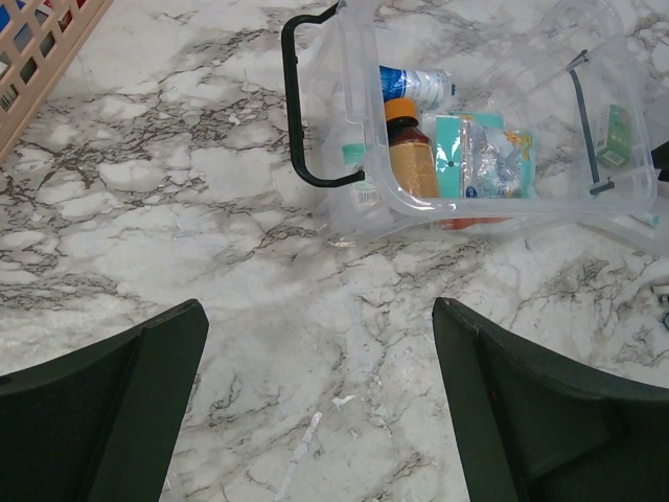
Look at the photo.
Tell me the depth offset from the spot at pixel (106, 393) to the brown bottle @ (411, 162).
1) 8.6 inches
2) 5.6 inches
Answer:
1)
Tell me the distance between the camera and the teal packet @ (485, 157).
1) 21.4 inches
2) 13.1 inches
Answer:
2)
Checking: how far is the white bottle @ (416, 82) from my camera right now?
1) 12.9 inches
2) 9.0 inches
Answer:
1)
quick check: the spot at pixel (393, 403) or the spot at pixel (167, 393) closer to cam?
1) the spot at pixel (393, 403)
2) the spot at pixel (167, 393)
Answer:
2)
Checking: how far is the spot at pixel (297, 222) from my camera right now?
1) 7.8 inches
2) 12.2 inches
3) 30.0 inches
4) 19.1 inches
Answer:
2)
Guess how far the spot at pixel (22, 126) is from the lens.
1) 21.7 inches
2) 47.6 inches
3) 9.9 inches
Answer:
3)
